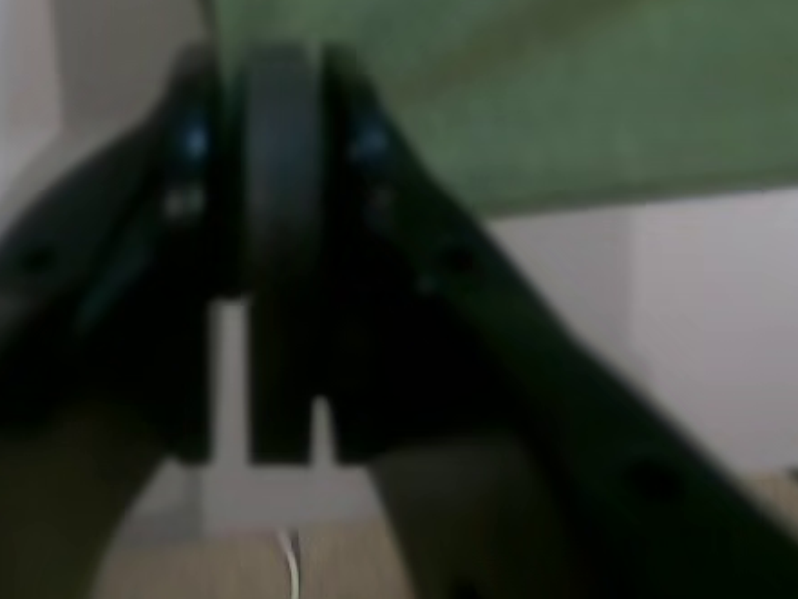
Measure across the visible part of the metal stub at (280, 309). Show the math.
Physical span ≈ 4.4 cm
Endpoints: (277, 462), (286, 48)
Span in the image = √((286 − 277)² + (462 − 48)²) = 414 px
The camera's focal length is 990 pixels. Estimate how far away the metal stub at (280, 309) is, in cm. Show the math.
Depth = focal length × physical span / span in the image = 990 × 4.4 / 414 = 10.5 cm
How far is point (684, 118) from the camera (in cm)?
14.8
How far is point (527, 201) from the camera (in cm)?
14.8
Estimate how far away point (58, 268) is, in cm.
8.4
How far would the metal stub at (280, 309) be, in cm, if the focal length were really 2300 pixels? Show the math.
Depth = focal length × physical span / span in the image = 2300 × 4.4 / 414 = 24.4 cm
